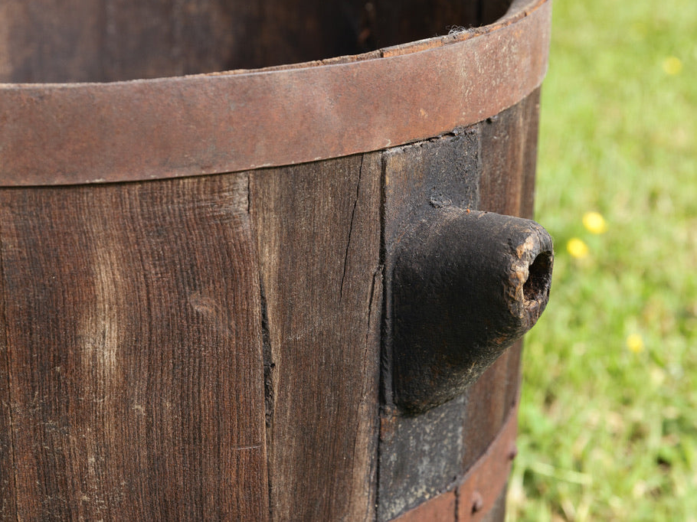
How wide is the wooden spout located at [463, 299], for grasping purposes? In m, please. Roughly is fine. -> 0.07 meters.
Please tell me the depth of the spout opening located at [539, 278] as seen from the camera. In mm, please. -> 697 millimeters.
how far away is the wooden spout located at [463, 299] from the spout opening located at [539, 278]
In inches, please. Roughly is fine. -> 2 inches.
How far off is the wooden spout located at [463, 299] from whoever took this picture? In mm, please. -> 681 millimeters.
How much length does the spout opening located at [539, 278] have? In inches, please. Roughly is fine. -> 1 inch.
